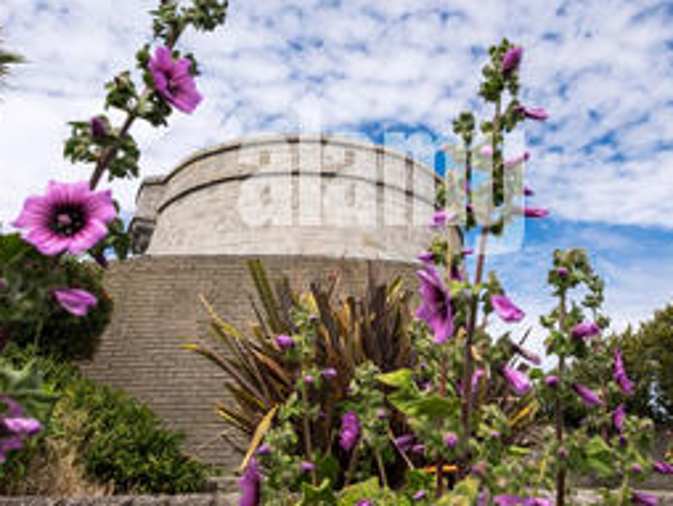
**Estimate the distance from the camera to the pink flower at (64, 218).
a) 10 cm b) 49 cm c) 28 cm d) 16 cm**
b

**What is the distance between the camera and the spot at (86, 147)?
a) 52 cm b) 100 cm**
a

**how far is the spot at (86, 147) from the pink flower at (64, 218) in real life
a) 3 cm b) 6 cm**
b

